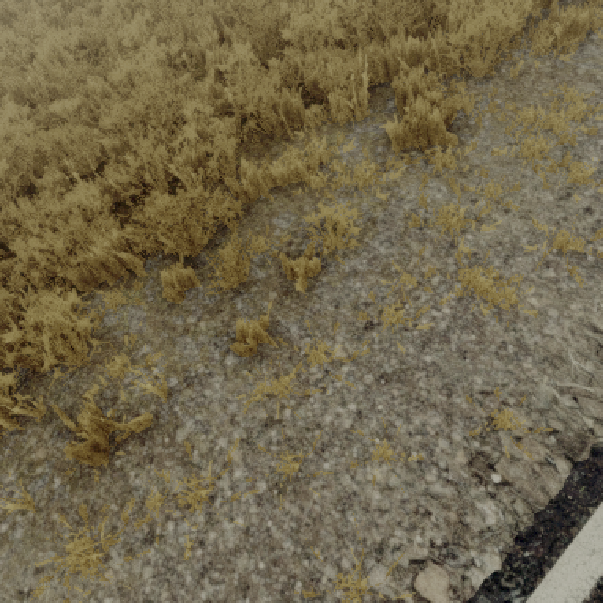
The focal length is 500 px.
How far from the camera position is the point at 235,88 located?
513 centimetres

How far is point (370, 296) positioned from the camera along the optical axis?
12.7 ft

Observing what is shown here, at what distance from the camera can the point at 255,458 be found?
133 inches

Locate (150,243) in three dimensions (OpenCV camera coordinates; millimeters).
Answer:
(-1325, -519, 4270)

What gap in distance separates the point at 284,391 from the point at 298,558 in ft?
3.24

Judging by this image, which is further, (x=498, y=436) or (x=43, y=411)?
(x=43, y=411)

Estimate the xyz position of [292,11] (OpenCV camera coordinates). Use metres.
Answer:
(-0.13, -3.74, 6.13)

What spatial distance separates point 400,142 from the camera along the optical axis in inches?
183

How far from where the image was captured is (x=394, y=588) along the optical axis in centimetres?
294

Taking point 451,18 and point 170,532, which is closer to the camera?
point 170,532

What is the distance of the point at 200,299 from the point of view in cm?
410

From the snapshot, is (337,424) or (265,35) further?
(265,35)

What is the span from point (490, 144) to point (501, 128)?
24 cm

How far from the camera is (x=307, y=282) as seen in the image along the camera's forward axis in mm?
4045

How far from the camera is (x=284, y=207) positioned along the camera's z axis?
4.52m

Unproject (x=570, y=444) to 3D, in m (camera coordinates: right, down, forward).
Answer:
(1.57, 0.82, 3.20)

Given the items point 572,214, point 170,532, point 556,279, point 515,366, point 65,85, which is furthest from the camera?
point 65,85

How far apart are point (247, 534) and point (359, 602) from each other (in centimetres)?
74

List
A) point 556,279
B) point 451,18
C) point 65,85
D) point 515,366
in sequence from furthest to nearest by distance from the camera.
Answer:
1. point 65,85
2. point 451,18
3. point 556,279
4. point 515,366

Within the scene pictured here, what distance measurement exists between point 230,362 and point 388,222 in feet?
5.76

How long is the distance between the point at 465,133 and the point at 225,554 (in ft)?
13.1

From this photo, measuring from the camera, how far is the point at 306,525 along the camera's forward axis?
3.16m

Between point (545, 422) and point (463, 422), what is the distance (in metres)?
0.47
